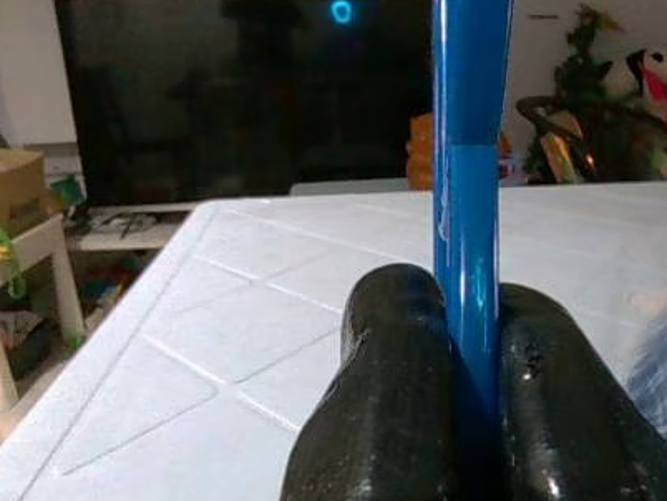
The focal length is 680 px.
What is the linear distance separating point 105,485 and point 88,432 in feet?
0.169

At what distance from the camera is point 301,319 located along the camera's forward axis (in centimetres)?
47.4

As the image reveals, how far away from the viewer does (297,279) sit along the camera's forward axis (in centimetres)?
56.0

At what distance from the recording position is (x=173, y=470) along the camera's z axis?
31.0cm

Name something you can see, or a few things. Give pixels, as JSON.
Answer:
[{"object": "hanger", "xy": [475, 87]}]

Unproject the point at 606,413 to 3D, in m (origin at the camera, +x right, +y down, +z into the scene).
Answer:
(0.026, 0.016, 0.061)

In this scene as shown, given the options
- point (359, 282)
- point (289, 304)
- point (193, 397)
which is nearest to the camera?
point (359, 282)

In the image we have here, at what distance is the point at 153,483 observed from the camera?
0.990 feet

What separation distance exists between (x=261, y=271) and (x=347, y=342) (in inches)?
20.07

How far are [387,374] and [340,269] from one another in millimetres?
513

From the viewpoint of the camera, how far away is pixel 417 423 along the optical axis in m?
0.062

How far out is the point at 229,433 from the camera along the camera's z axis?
0.336 meters

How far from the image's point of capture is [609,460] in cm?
5.7

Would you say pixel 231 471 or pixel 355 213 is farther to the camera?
pixel 355 213

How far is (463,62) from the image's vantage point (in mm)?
75

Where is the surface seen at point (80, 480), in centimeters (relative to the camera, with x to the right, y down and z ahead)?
(-11.0, 10.1, 30.8)

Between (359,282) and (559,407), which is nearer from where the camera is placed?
(559,407)

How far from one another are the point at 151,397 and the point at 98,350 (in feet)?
0.277
